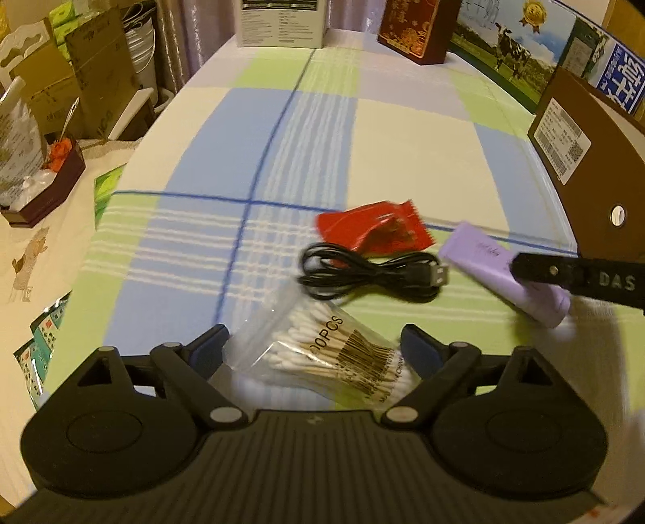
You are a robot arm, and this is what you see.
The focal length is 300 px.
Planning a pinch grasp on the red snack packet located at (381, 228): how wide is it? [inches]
About 1.3 inches, judging by the image.
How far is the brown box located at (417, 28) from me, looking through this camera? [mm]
339 millimeters, roughly.
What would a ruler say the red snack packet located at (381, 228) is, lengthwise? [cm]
I make the red snack packet located at (381, 228) about 6.7 centimeters.
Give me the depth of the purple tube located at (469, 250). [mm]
198 millimeters.
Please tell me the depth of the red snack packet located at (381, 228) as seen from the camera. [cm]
Roughly 18.2 centimeters from the viewpoint.
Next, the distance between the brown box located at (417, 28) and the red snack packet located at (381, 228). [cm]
It's about 38.1 centimeters.
